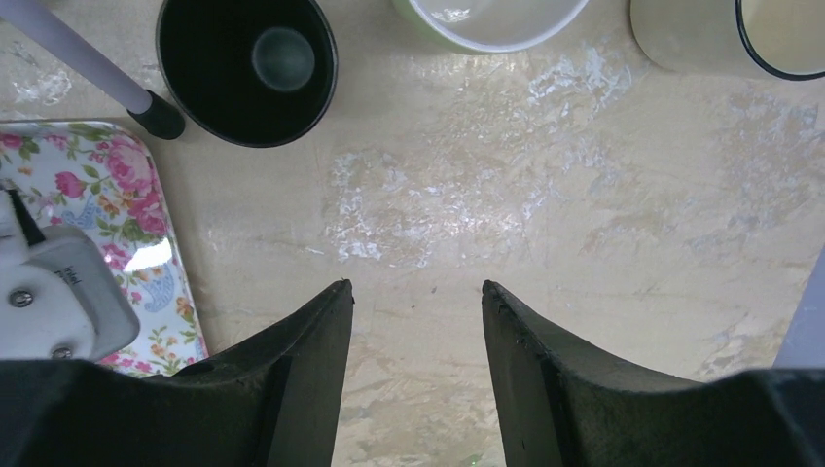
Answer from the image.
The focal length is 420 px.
In a Ken Burns effect going from the tripod leg at 78,53 to the dark brown cup at 246,63, does the view drift right or left? right
In the camera's view, which way, right or left, should the dark brown cup at 246,63 be pushed to move it away from the gripper? left
